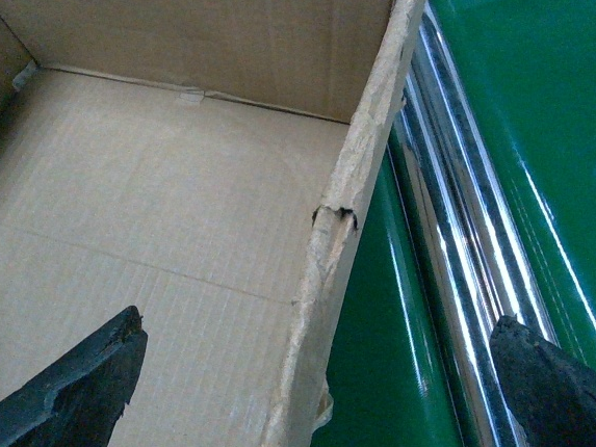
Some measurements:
**Determine the axial distance between the fingertips and the shiny steel rail near (452,270).
(A) 16.3 cm (B) 47.4 cm (C) 9.6 cm (D) 27.8 cm**
(A)

**left shift needed to align gripper with the shiny steel rail near (452,270)?
(A) Yes (B) No**
(B)

